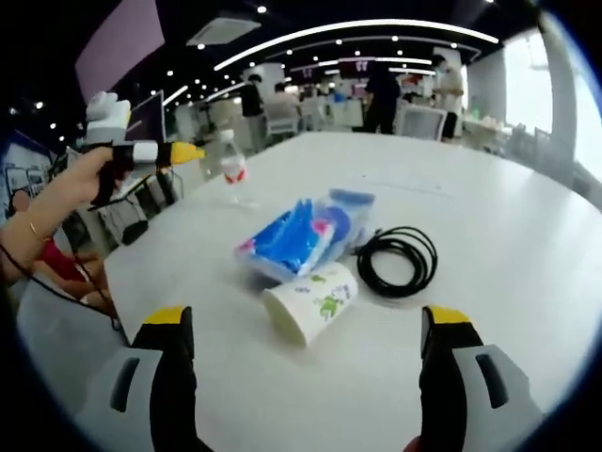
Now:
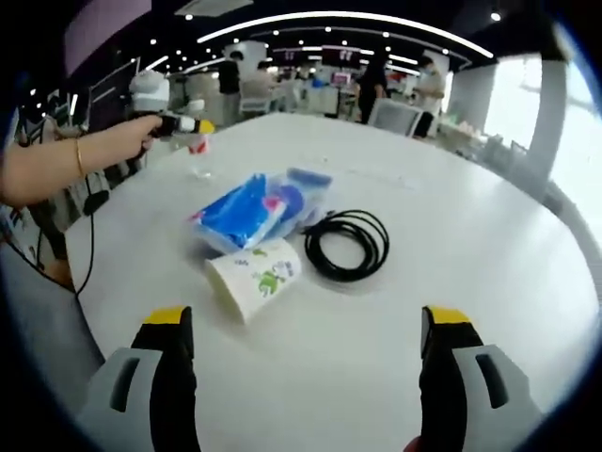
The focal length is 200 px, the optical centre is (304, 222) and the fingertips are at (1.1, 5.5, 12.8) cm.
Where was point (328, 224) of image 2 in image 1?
[377, 243]
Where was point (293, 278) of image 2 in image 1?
[350, 299]
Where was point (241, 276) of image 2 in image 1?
[303, 303]
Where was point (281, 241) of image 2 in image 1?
[336, 265]
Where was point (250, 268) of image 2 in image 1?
[311, 295]
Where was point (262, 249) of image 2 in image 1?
[320, 274]
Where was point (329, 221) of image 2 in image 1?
[378, 240]
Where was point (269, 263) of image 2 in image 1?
[328, 288]
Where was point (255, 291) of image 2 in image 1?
[317, 316]
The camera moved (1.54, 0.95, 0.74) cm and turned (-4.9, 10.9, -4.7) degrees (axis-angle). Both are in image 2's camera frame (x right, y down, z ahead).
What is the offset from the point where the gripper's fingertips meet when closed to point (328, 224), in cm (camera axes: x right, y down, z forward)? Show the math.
Same point in image 1: (377, 243)
Lens distortion: small
With the camera's turn undone = (377, 243) rotated by (4.9, -10.9, 4.7) degrees = (335, 229)
Shift in x = 335 − 328 = 7 px, too small to triangulate
Estimated depth ≈ 28.1 cm
Right of the camera = (x − centre x) × depth / focal length = (328 − 304) × 28.1 / 200 = 3.4 cm
Down from the camera = (y − centre y) × depth / focal length = (224 − 222) × 28.1 / 200 = 0.3 cm
Offset = (right, down, depth) − fingertips = (3.4, 0.3, 28.1) − (1.1, 5.5, 12.8) = (2.3, -5.2, 15.3) cm
If I closed now, would that point be between the fingertips? no
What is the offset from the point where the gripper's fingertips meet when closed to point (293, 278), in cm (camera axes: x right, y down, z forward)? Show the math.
Same point in image 1: (350, 299)
Lens distortion: too large to triangulate
Estimated depth ≈ 19.3 cm
Right of the camera ≈ -1.2 cm
Down from the camera ≈ 5.5 cm
Offset = (right, down, depth) − fingertips = (-1.2, 5.5, 19.3) − (1.1, 5.5, 12.8) = (-2.3, 0.0, 6.5) cm
If I closed now, would that point be between the fingertips? no
